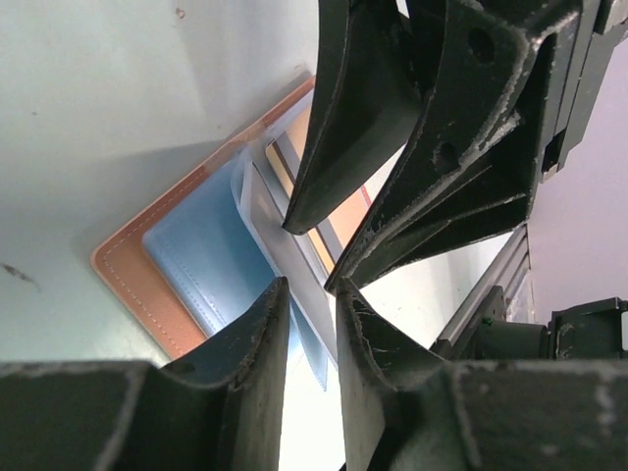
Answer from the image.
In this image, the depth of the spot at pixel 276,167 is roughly 21 centimeters.
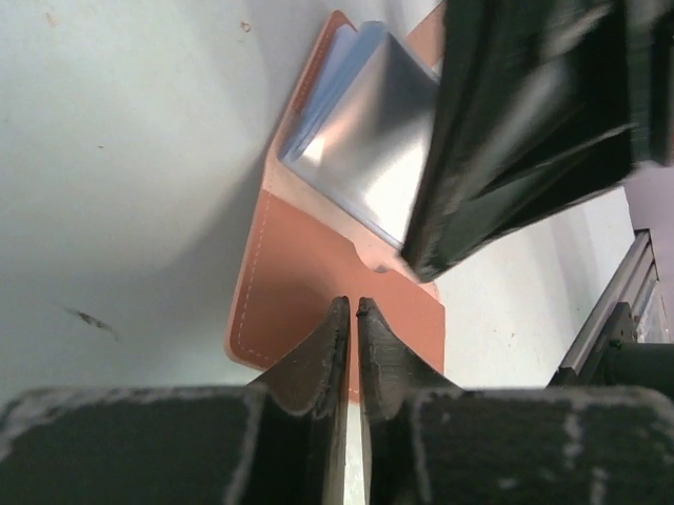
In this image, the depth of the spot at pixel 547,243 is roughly 35 centimeters.
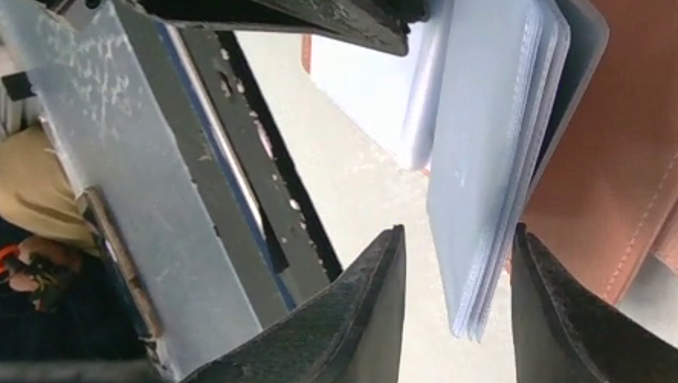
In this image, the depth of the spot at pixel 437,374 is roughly 28 centimeters.
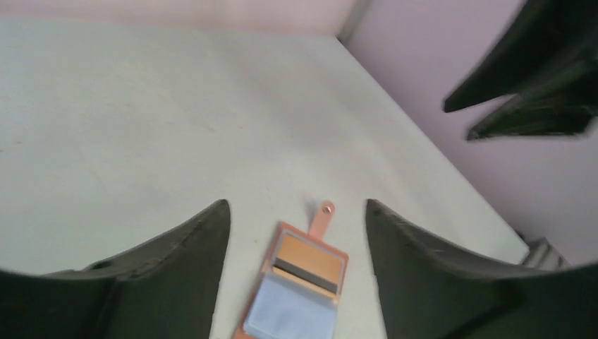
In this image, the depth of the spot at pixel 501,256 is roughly 56 centimeters.
